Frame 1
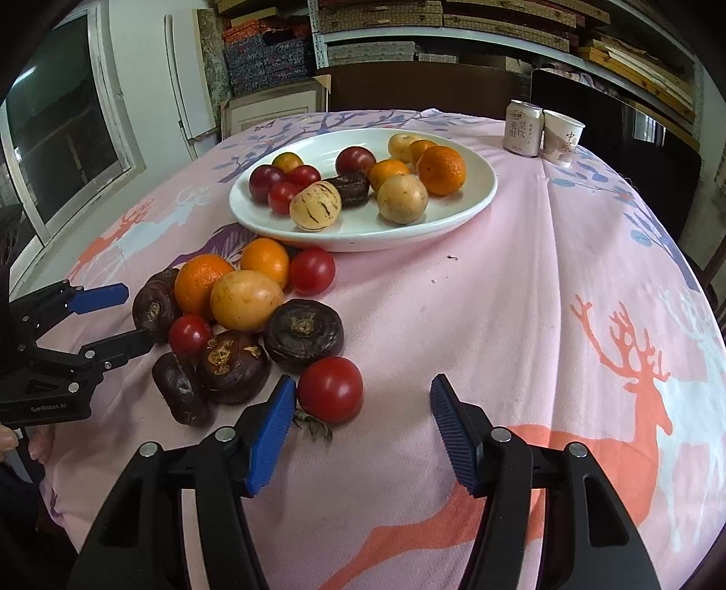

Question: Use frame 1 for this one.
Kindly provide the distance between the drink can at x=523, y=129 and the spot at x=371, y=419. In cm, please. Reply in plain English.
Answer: My estimate is 45.5 centimeters.

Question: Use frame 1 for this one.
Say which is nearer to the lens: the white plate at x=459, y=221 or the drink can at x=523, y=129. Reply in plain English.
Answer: The white plate is closest.

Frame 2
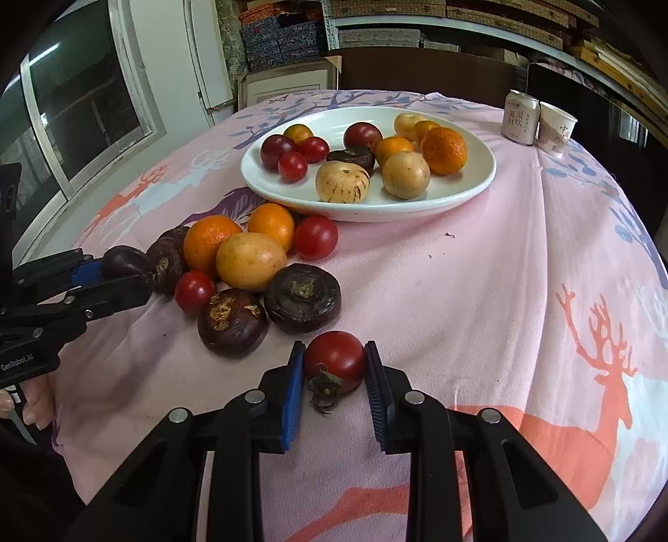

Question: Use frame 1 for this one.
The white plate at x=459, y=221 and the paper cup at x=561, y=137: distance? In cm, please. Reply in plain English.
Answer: Close to 34.0 centimeters.

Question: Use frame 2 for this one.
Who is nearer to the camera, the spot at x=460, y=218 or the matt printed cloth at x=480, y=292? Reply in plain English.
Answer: The matt printed cloth at x=480, y=292, I think.

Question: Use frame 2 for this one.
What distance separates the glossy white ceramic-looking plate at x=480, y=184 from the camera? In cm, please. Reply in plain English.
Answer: I'd say 16.1 centimeters.

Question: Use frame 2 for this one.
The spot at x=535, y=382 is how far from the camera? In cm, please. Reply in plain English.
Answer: Close to 10.1 centimeters.

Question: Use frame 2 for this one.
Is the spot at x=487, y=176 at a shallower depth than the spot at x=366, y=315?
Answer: no

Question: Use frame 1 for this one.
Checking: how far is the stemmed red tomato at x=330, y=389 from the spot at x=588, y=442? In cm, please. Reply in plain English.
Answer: They're about 13.6 centimeters apart.

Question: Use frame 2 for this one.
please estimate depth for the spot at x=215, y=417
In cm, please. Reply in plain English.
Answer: Somewhere near 7.2 centimeters.

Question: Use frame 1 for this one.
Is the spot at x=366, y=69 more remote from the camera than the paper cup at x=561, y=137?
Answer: yes

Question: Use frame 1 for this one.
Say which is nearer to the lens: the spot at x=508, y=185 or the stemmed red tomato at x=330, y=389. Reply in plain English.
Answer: It's the stemmed red tomato at x=330, y=389.

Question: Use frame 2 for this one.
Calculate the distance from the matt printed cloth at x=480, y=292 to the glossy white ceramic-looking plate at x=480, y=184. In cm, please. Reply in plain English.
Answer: Close to 8.4 centimeters.

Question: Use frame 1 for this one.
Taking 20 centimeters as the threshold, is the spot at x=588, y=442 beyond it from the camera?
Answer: no

